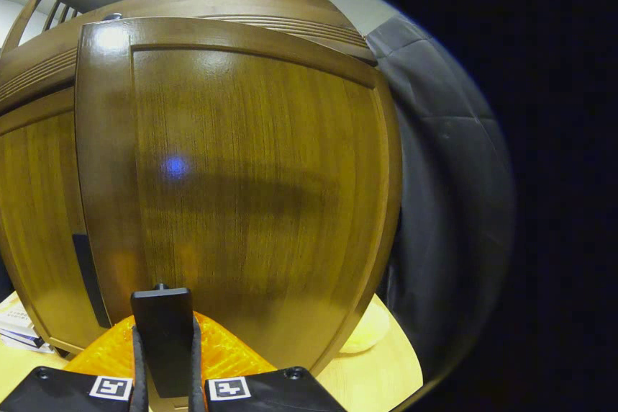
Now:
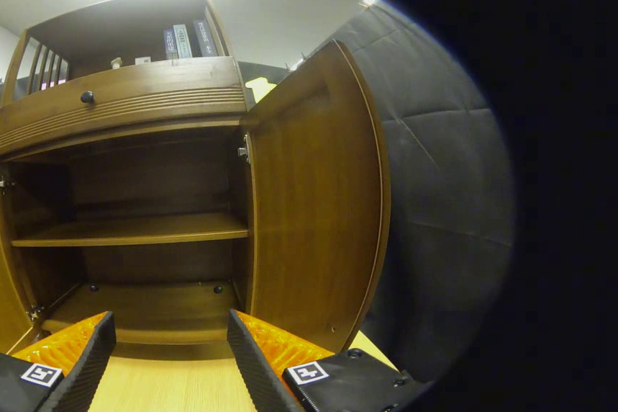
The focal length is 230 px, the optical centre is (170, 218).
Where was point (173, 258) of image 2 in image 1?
hidden
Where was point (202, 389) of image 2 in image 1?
hidden
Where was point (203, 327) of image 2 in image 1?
hidden
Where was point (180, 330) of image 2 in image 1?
hidden
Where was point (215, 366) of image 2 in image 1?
hidden
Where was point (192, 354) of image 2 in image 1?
hidden
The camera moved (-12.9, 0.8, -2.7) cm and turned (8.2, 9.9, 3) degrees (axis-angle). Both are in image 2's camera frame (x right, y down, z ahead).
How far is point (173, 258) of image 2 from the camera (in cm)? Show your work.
In image 1: hidden, so can't triangulate
Estimated depth ~ 78.5 cm
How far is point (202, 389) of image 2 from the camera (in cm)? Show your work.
In image 1: hidden, so can't triangulate
Estimated depth ~ 36.1 cm
